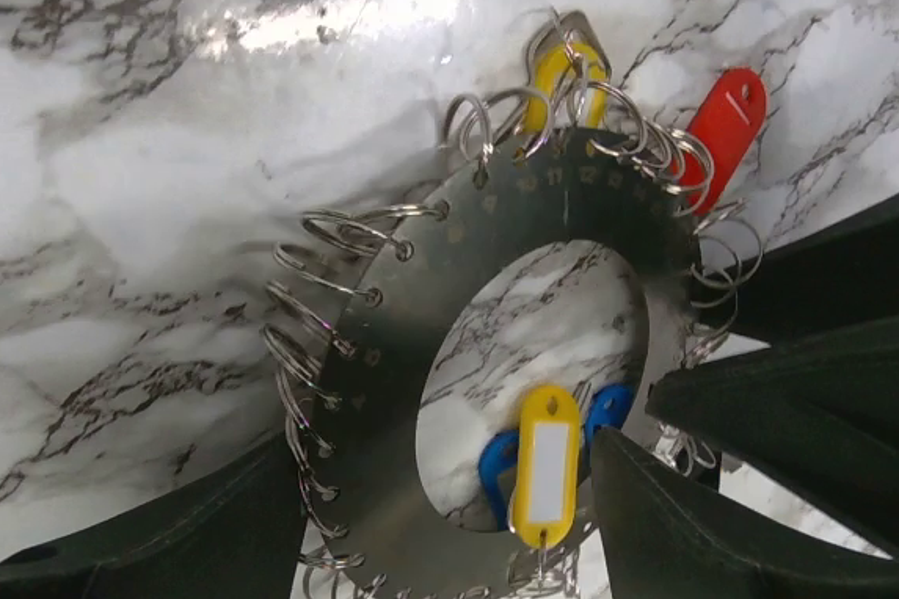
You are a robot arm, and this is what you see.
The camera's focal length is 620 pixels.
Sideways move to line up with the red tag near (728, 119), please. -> It's 8.4 centimeters to the right.
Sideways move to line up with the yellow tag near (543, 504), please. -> It's 2.7 centimeters to the right.
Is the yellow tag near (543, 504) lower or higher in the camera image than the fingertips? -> In the camera image, the yellow tag near (543, 504) appears lower than the fingertips.
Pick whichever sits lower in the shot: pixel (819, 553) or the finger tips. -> Pixel (819, 553) is lower in the shot.
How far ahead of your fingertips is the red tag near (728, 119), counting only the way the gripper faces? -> Still 9.6 centimeters.
